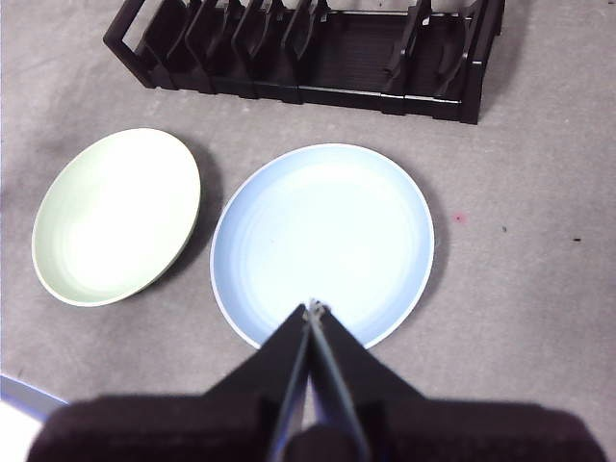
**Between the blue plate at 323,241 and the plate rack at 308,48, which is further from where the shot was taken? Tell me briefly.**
That's the plate rack.

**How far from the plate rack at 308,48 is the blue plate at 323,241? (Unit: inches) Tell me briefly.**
Just about 8.8 in.

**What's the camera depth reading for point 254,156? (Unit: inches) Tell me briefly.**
18.2 in, roughly.

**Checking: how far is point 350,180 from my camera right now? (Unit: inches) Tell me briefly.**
It's about 16.5 in away.

